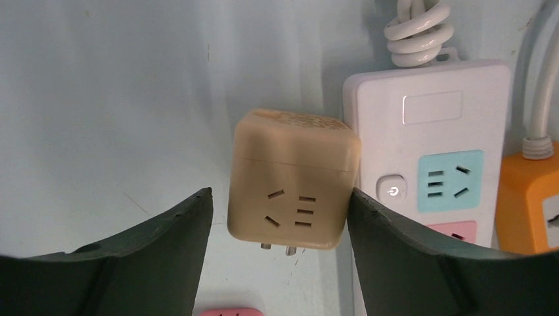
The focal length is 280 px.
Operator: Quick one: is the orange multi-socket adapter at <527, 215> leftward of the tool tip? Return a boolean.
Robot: False
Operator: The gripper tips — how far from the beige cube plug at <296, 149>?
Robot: The gap is 3.6 cm.
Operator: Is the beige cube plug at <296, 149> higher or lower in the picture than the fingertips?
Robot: In the picture, the beige cube plug at <296, 149> appears higher than the fingertips.
